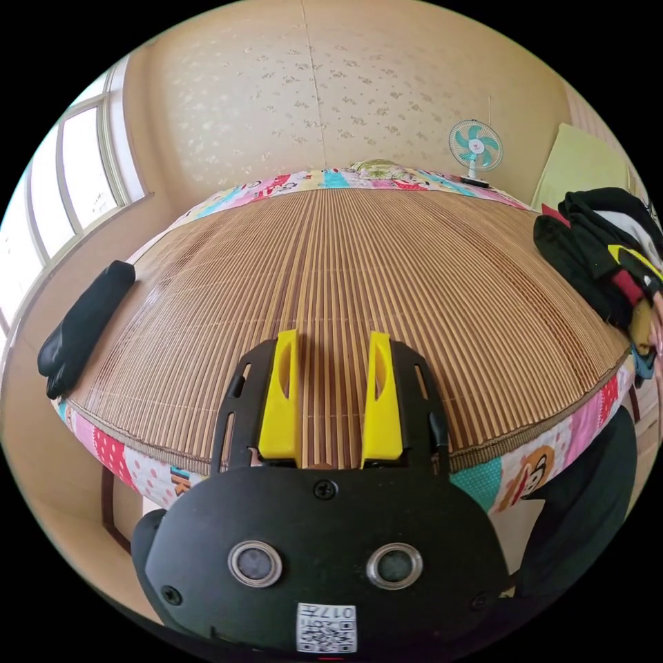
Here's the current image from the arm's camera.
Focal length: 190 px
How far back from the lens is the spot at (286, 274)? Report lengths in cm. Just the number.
26.9
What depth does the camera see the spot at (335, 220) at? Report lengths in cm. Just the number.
40.2
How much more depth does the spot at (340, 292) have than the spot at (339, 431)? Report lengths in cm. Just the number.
10.0
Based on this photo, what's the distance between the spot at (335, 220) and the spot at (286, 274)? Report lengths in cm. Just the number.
23.5
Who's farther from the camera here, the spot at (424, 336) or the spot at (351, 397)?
spot at (424, 336)
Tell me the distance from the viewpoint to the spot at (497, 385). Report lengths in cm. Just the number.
13.4
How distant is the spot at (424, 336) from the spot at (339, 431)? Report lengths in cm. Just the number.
11.9
